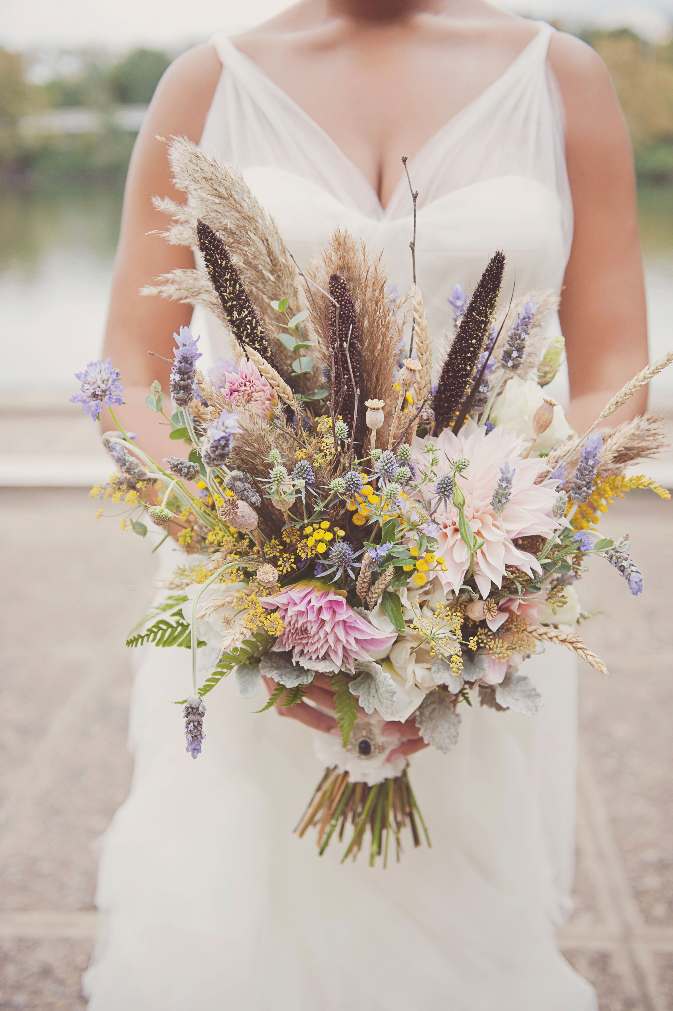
Which is nearest the camera out of the pink dahlia at pixel (481, 508) and the v-neck dress bodice at pixel (446, 173)? Format: JSON
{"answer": "pink dahlia"}
How far is the bouquet stem bundle from me, looking through this camera (millimeters)? A rough figure will do. Format: JSON
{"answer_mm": 790}
Tell me the distance from the viewpoint to pixel (433, 804). (in millimeters) A rough figure will do. Format: JSON
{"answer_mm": 900}
Pixel (357, 20) is how far from the camera (millimeters)? A rough figure will do. Format: JSON
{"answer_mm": 901}
What is the direct line distance between the v-neck dress bodice at pixel (446, 173) and the pink dahlia at pixel (481, 508) (millimeters)? A rough figure will do. Format: JSON
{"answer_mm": 434}
